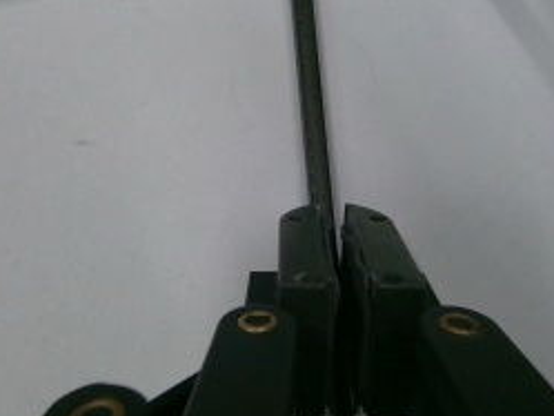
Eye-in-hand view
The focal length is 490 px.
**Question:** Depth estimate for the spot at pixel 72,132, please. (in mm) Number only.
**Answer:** 126

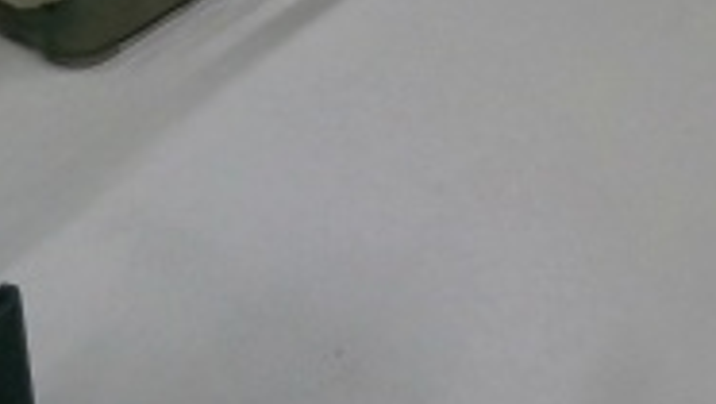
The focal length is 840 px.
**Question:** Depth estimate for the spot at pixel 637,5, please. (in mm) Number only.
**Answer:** 258

